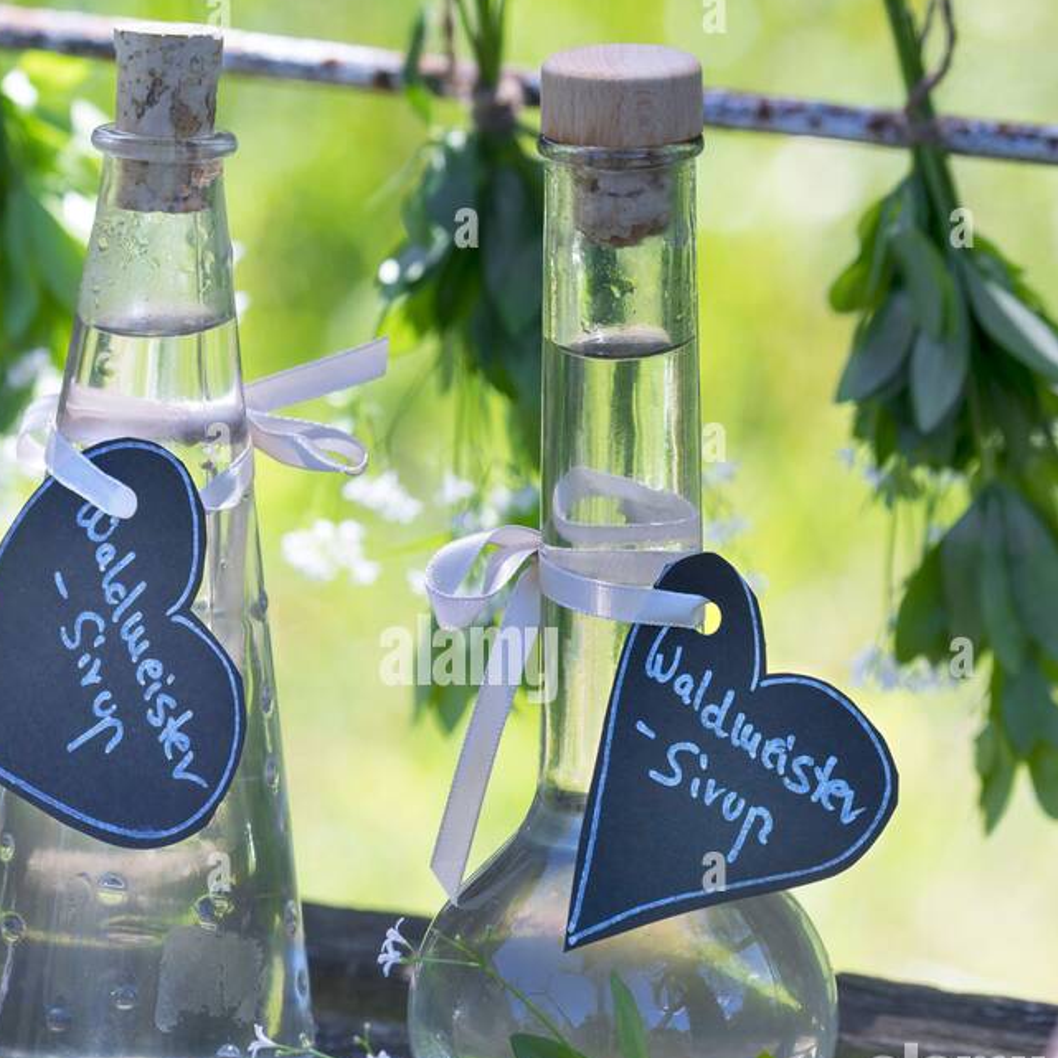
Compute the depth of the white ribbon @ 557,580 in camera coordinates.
75.5 centimetres

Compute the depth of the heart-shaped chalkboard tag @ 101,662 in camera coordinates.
76.0 centimetres

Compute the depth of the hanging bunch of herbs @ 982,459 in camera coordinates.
90.8 centimetres

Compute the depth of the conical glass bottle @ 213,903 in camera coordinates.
77.5 centimetres

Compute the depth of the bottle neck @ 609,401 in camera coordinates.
74.6 centimetres

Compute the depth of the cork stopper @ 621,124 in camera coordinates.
72.1 centimetres

